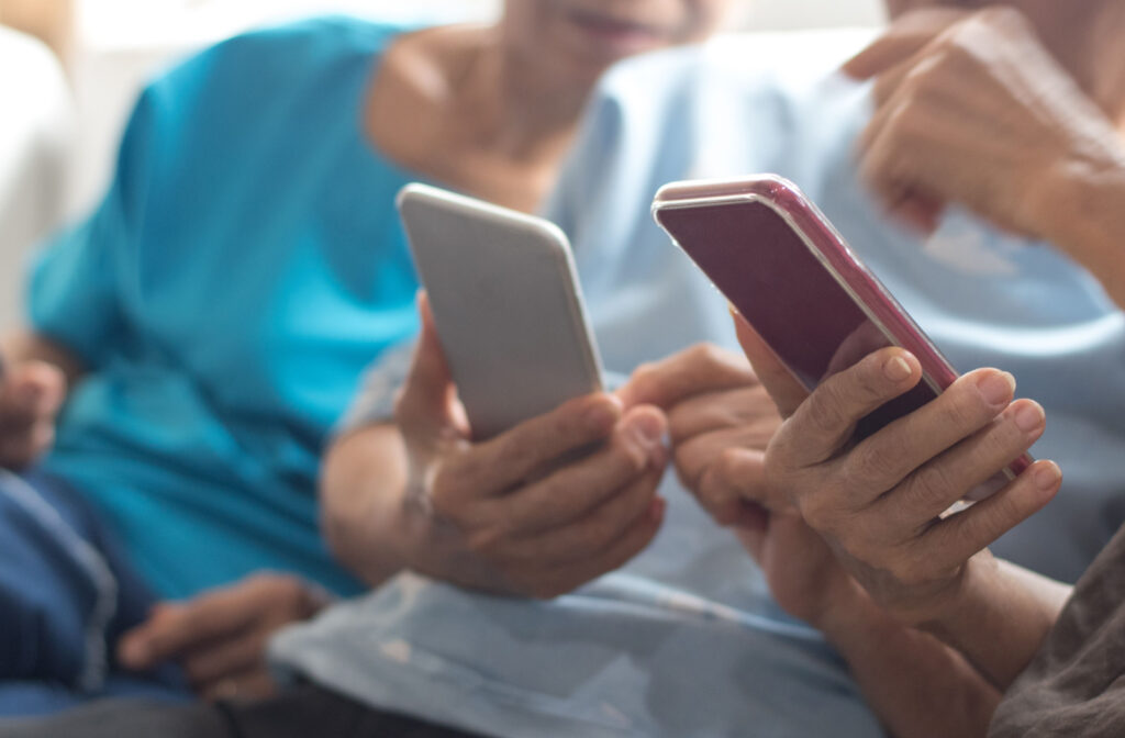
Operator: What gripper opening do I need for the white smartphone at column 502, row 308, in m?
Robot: 0.059
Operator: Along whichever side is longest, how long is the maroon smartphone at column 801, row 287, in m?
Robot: 0.146
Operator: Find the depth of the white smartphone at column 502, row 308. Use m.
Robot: 0.690
